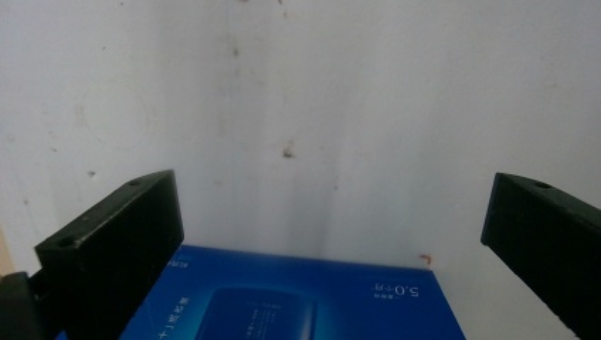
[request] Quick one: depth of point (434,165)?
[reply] Approx. 216 millimeters
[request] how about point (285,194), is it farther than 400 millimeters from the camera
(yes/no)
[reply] No
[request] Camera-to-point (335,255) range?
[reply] Approx. 245 millimeters
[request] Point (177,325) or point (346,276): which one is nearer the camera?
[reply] Point (177,325)
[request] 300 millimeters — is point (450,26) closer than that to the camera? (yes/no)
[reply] Yes
